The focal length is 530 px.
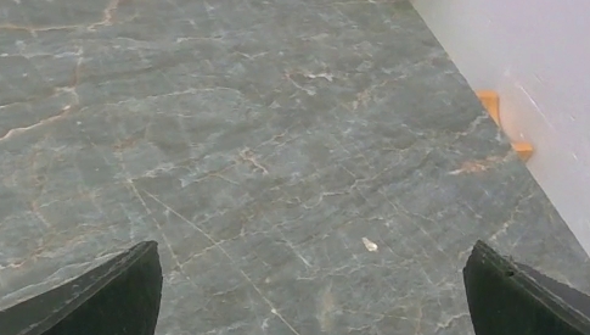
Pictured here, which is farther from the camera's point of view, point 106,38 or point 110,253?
point 106,38

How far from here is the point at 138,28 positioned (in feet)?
1.240

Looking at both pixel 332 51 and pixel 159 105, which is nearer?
pixel 159 105

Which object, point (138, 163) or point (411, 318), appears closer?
point (411, 318)

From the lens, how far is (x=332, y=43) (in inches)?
16.68

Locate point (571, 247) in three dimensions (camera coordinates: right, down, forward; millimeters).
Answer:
(178, 52, 327)

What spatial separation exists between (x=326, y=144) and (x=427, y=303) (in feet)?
0.397

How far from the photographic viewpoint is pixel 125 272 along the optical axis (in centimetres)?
12.1

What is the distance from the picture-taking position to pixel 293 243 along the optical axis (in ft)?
0.924

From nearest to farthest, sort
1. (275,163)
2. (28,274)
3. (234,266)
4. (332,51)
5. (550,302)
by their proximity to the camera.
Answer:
(550,302) < (28,274) < (234,266) < (275,163) < (332,51)

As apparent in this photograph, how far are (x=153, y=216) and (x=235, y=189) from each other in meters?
0.048

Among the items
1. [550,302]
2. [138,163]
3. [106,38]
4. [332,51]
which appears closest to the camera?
[550,302]

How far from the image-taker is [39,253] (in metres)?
0.246

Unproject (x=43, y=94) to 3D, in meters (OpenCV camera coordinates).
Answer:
(-0.147, -0.042, 0.315)

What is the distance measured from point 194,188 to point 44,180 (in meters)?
0.075

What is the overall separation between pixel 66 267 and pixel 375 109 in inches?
9.01

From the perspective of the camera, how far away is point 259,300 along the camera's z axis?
25.4 centimetres

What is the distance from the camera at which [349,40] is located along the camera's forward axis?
43.1cm

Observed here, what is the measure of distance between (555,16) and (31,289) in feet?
1.304

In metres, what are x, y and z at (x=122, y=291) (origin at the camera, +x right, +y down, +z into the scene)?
(-0.039, 0.028, 0.118)

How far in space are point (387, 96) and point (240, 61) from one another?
4.34 inches

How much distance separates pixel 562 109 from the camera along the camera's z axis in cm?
39.9

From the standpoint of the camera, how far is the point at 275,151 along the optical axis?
326 mm
